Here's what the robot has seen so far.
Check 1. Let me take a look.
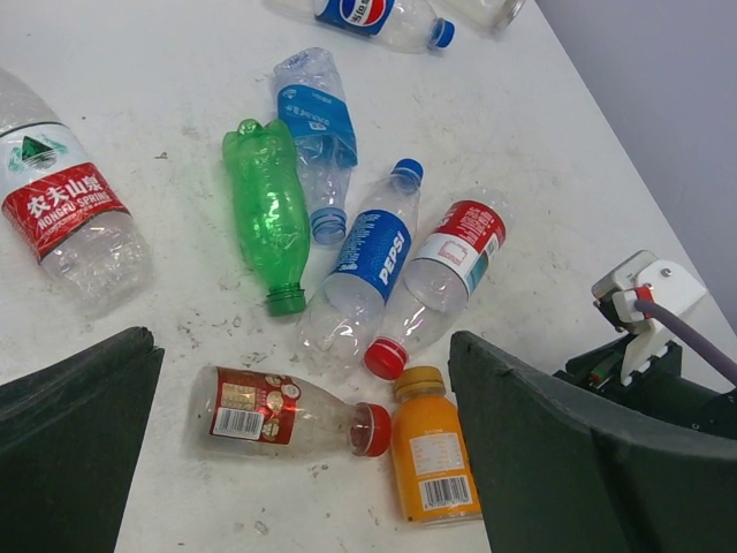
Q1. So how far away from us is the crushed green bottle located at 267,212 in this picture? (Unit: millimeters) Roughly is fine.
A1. 389mm

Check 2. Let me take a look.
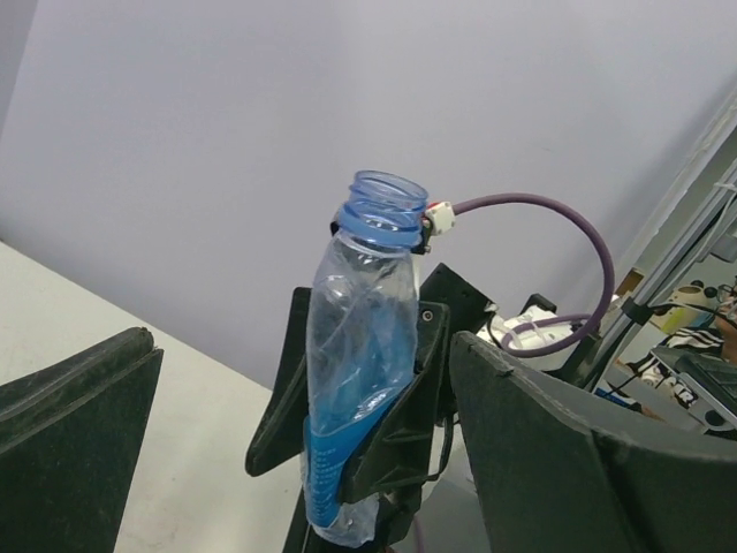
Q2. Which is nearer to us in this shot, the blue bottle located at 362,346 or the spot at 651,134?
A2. the blue bottle located at 362,346

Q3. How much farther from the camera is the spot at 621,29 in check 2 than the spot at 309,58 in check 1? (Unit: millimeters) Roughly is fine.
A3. 269mm

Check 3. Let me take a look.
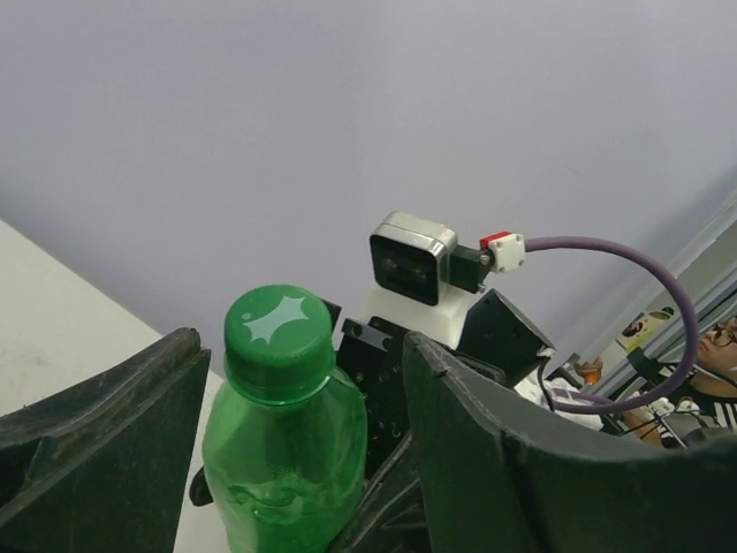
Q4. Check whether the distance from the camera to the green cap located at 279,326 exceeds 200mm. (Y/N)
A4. N

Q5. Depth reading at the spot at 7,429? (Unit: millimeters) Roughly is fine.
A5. 68mm

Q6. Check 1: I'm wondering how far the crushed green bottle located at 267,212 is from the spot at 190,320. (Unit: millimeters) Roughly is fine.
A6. 104mm

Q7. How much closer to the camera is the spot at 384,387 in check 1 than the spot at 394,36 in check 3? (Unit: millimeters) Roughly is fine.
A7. 225mm

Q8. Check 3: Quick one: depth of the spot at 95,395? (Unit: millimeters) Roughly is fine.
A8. 87mm

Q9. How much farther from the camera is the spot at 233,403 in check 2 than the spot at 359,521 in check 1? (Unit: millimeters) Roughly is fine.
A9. 362mm

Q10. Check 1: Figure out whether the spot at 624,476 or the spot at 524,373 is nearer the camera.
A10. the spot at 624,476

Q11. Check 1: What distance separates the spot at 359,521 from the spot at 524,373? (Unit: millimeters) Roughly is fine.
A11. 323mm

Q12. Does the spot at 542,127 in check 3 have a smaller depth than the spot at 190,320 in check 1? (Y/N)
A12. N

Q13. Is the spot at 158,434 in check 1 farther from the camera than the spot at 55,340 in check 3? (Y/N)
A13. N

